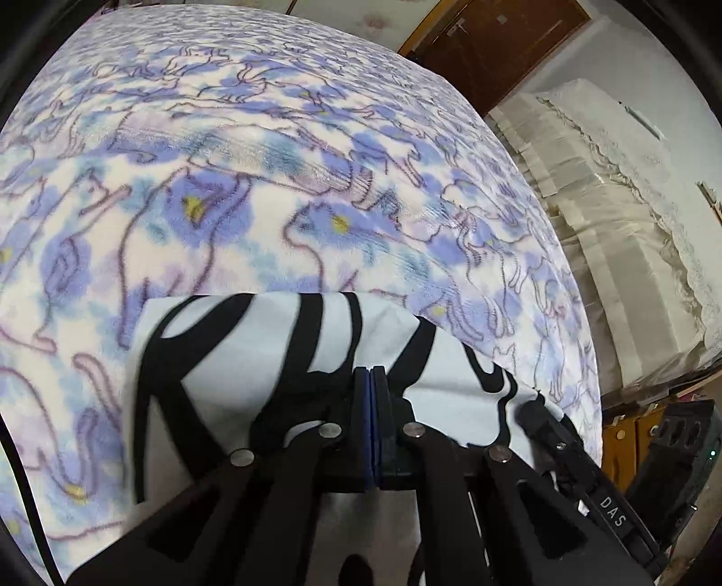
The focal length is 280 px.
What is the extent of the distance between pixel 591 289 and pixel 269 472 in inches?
39.05

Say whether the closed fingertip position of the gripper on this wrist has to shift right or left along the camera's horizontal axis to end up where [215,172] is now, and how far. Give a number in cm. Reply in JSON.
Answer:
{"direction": "left", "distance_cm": 8.5}

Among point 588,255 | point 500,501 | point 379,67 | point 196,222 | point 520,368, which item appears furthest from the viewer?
point 588,255

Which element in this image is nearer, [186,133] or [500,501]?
[500,501]

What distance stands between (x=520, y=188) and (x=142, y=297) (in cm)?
47.4

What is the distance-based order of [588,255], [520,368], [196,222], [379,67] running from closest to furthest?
[196,222]
[520,368]
[379,67]
[588,255]

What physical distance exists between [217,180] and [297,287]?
0.081 metres

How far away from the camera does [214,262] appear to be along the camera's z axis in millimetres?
116

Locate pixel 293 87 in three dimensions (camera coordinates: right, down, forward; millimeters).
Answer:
(-70, -226, 216)

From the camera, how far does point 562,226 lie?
2.563ft

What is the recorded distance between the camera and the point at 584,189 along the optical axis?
0.707m

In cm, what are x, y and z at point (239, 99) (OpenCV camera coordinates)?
(-10.3, -17.5, 17.2)

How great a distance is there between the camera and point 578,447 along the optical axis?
11.9 centimetres

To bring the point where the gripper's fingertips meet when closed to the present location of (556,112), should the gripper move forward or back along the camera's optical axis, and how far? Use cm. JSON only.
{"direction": "forward", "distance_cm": 71.2}

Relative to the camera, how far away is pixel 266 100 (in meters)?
0.185

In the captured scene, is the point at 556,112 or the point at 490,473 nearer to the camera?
the point at 490,473

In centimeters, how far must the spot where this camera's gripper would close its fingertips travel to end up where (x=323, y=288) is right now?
4.7

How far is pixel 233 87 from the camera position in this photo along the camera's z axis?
0.582 feet

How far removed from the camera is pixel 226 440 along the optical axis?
0.089 meters

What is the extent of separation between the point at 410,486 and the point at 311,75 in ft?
1.262

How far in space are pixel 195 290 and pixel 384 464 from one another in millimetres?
103

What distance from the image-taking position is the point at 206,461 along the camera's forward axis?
8.1 cm

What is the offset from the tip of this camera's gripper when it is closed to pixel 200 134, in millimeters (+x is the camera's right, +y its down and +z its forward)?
(-109, -151, 8)

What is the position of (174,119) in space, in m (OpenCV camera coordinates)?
(-0.135, -0.135, 0.133)

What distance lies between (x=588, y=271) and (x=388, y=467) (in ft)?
3.217

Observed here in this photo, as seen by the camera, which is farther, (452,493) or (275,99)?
(275,99)

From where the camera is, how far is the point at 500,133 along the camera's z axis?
44.19 inches
